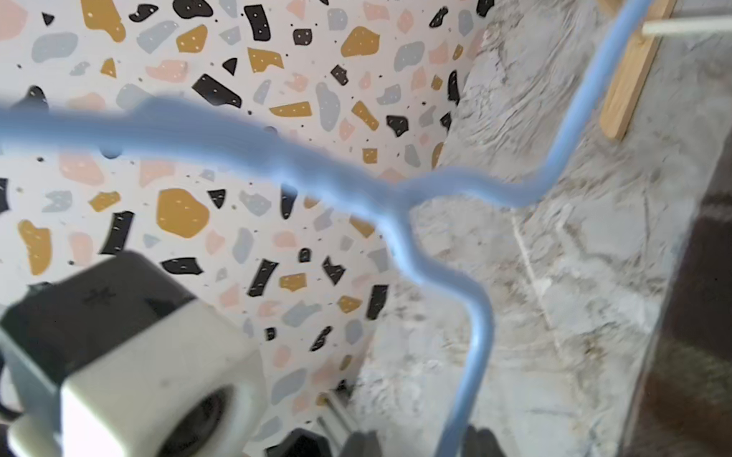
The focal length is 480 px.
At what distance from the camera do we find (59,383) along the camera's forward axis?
9.7cm

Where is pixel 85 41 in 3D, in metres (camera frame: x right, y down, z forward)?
(-0.303, -0.194, 0.553)

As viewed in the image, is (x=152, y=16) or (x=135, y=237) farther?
(x=135, y=237)

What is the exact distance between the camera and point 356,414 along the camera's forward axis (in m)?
0.73

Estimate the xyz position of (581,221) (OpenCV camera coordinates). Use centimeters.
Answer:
(22.8, -0.8, 48.5)

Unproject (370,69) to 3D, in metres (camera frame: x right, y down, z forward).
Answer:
(0.010, -0.221, 0.698)

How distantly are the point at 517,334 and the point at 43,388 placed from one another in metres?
0.49

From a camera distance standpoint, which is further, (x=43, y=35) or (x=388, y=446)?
(x=388, y=446)

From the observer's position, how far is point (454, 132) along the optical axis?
69.8cm

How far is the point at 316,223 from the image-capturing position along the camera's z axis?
72.1 centimetres

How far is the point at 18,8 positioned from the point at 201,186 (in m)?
0.25

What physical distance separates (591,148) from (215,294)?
508 millimetres

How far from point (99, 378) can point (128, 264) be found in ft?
0.07

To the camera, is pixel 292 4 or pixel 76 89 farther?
pixel 292 4

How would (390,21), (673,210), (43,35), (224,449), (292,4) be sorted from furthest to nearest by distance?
(390,21), (292,4), (43,35), (673,210), (224,449)

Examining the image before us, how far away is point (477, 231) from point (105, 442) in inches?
21.76

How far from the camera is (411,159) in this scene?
30.07 inches

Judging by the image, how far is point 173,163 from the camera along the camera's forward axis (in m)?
0.62

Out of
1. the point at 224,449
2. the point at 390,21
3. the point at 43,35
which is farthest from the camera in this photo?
the point at 390,21

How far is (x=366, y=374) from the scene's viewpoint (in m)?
0.73

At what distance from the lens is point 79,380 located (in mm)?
96

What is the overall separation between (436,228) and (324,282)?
19.0 cm

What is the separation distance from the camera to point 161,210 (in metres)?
0.63
